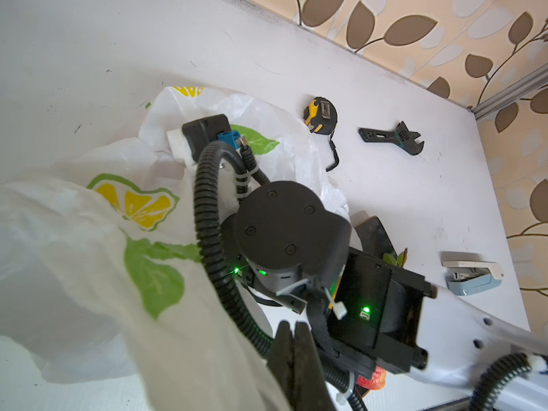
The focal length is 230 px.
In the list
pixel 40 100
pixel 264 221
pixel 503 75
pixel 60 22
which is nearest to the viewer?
pixel 264 221

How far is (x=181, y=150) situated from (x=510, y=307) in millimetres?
773

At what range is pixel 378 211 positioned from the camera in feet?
1.451

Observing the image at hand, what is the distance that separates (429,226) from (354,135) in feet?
0.836

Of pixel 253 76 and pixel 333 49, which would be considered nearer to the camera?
pixel 253 76

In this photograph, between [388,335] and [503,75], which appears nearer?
[388,335]

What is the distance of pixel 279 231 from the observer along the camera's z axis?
128 millimetres

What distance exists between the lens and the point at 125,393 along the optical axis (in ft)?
0.840

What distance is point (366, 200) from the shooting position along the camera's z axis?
17.31 inches

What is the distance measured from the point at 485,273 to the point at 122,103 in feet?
2.377

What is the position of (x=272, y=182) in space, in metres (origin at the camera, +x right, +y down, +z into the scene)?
(0.000, -0.013, 0.146)

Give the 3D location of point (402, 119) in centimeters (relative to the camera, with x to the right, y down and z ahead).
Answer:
(32.9, -20.3, 55.3)

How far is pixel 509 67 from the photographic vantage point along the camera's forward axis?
58.0 centimetres

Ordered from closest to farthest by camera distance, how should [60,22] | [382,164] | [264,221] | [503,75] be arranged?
[264,221], [60,22], [382,164], [503,75]

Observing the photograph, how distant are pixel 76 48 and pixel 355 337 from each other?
1.536 ft

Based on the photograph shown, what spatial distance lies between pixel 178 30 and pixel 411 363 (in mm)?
514

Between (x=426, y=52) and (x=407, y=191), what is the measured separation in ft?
1.217

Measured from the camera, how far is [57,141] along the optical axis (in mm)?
299

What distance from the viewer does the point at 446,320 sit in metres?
0.147

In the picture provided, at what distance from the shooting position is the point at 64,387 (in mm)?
243

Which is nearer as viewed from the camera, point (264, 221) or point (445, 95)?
point (264, 221)

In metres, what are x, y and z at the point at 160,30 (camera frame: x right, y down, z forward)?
(-0.180, -0.264, 0.388)

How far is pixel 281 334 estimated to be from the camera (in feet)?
0.260
